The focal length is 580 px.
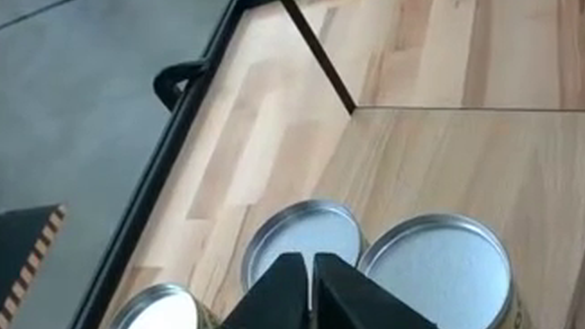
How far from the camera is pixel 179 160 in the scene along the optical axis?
66.0 centimetres

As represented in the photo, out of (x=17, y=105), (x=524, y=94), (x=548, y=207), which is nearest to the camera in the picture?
(x=548, y=207)

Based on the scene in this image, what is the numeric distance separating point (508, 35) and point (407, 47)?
9.7cm

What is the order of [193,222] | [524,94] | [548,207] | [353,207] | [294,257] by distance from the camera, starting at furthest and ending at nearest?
[193,222]
[524,94]
[353,207]
[548,207]
[294,257]

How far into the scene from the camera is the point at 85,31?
355.2cm

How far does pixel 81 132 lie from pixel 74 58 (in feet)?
2.645

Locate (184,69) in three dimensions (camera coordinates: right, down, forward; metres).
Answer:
(-0.135, -0.118, 0.718)

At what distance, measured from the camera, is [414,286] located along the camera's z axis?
27.1 cm

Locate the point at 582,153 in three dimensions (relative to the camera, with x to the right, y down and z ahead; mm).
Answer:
(179, -7, 373)

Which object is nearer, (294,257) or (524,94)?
(294,257)

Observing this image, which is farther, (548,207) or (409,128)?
(409,128)

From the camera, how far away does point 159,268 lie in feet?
1.846

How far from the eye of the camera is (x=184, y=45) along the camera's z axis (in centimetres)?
280.1

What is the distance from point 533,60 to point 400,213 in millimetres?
197

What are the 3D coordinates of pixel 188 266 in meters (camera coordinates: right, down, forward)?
(-0.100, 0.097, 0.546)

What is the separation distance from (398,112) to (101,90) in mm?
2704

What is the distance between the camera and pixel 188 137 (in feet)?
2.233

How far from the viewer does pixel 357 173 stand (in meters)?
0.455

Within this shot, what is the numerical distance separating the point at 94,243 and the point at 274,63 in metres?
1.704

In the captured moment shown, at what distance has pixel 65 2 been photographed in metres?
4.071

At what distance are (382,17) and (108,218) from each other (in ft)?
5.971

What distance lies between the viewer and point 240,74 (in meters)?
0.710

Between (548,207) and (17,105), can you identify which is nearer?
(548,207)
